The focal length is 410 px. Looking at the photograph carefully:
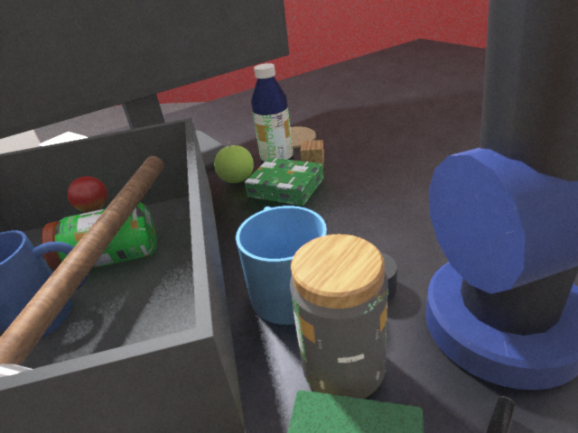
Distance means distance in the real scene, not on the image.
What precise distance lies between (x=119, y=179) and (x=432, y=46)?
992mm

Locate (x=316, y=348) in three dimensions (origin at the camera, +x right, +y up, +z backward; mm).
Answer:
(20, -97, -302)

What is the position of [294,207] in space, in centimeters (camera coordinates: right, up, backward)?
(0.6, 0.9, -43.0)

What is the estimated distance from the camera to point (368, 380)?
321 millimetres

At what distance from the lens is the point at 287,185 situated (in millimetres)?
582

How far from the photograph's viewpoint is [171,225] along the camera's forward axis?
574 millimetres

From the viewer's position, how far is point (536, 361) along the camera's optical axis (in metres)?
0.310

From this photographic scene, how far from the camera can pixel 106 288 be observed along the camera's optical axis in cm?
48.2

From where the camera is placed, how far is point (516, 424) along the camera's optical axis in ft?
1.011

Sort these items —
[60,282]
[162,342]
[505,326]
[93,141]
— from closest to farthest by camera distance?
1. [162,342]
2. [505,326]
3. [60,282]
4. [93,141]

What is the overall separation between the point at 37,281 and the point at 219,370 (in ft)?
0.803

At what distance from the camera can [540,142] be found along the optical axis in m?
0.249

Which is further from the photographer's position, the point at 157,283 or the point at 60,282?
the point at 157,283

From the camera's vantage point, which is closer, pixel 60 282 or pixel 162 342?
pixel 162 342

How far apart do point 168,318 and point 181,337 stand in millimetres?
186

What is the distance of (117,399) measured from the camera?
0.878ft

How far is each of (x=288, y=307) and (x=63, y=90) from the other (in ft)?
1.565

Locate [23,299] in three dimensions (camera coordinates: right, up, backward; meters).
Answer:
(-0.257, -0.080, -0.398)

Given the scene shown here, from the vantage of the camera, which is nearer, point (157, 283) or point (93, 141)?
point (157, 283)

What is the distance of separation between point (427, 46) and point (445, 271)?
1005 mm

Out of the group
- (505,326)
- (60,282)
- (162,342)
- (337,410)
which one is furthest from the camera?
(60,282)

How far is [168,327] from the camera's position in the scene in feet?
1.384

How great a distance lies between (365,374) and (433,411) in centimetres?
6.4
